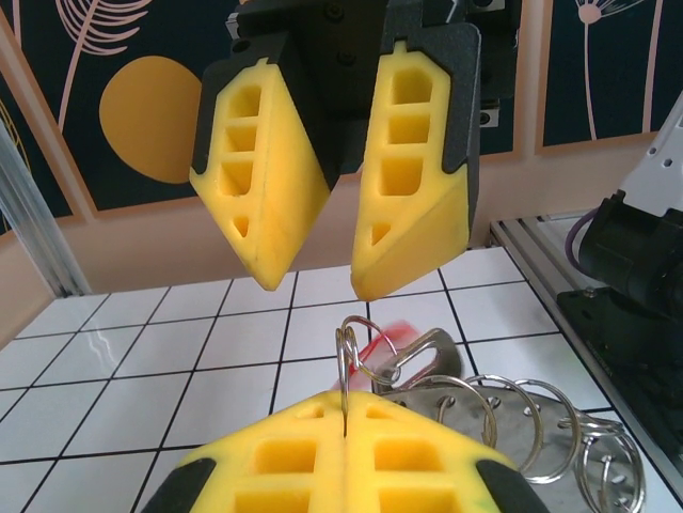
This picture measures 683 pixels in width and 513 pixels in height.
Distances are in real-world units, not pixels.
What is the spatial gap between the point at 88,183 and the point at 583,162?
76.2cm

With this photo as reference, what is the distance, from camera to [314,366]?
44.9 cm

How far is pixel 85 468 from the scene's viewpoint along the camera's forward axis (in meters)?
0.378

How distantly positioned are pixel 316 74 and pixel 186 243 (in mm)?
611

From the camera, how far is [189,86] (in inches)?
23.21

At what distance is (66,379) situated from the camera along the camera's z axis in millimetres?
489

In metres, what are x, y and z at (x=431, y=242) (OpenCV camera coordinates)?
(0.024, -0.004, 0.108)

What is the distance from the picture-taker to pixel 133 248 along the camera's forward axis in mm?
712

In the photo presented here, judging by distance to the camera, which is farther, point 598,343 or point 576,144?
point 576,144

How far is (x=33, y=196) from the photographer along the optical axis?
26.01 inches

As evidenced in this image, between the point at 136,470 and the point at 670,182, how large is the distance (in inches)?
19.15

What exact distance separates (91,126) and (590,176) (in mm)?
752

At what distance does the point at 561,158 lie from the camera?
0.623m

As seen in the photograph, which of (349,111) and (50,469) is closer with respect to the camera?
(349,111)

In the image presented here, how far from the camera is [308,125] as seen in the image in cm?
14.6

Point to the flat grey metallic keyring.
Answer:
(470, 410)

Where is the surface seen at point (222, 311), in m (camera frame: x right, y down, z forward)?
(-0.157, 0.070, 0.566)

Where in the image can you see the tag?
(394, 340)
